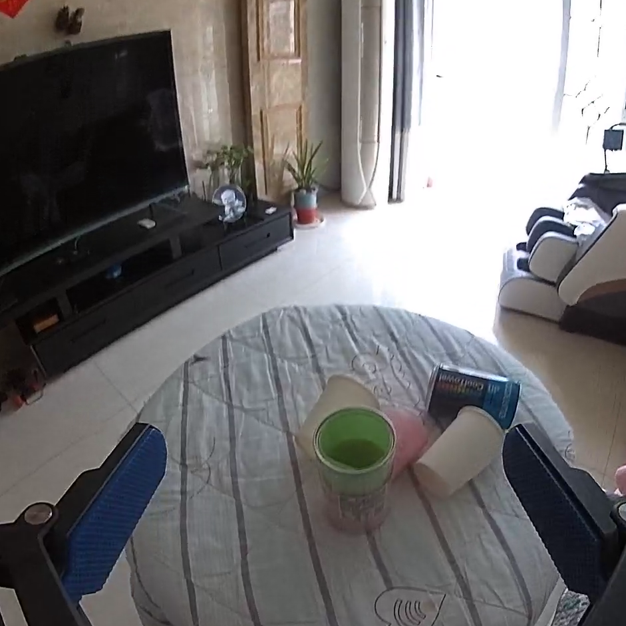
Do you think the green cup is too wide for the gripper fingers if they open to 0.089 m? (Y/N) N.
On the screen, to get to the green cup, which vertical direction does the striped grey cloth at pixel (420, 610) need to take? Up.
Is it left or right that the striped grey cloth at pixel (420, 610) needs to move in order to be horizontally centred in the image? Left.
